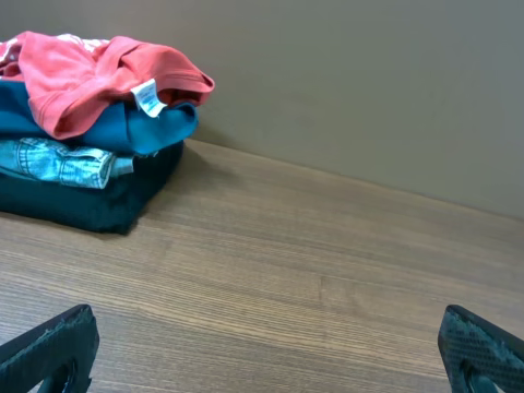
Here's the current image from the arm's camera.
- the red cloth at (80, 74) distance (gripper tips): 38.1cm
